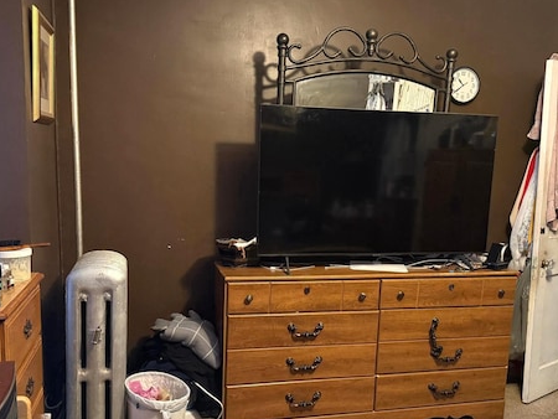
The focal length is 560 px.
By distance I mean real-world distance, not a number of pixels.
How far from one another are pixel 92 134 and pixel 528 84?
2.51m

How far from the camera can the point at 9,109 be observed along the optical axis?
2075 mm

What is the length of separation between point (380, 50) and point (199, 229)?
1388 mm

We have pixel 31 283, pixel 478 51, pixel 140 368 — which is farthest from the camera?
pixel 478 51

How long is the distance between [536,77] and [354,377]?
210cm

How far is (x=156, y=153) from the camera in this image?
2893mm

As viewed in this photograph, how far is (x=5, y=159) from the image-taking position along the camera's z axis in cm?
209

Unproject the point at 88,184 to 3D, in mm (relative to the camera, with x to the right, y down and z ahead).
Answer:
(-946, -125, 2816)

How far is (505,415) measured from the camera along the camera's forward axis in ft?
9.88

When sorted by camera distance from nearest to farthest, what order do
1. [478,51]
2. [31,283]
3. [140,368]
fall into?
1. [31,283]
2. [140,368]
3. [478,51]

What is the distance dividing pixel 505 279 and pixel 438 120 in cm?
88

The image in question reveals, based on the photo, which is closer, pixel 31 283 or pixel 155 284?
pixel 31 283

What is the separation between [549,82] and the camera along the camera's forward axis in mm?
3043

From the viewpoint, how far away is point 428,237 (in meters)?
2.91

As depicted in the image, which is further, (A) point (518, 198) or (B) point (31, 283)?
(A) point (518, 198)

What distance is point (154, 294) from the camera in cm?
296

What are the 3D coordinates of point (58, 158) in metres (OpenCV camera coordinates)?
(-1.06, -0.25, 2.74)

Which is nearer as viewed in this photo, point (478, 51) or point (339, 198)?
point (339, 198)

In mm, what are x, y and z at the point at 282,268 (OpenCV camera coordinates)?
(15, 286, 2718)

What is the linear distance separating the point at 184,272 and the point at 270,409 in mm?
850

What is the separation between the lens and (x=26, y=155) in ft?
6.96

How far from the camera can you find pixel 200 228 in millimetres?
2982

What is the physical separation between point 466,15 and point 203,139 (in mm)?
1658
